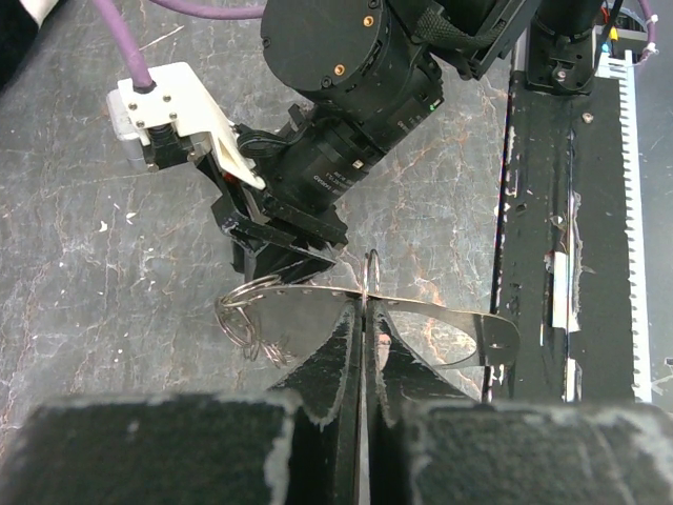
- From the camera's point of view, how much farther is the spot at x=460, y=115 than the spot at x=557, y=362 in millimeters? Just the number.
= 105
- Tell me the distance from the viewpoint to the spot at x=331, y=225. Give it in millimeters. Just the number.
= 299
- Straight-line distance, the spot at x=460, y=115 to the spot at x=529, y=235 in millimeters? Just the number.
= 146
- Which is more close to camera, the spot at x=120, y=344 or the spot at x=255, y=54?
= spot at x=120, y=344
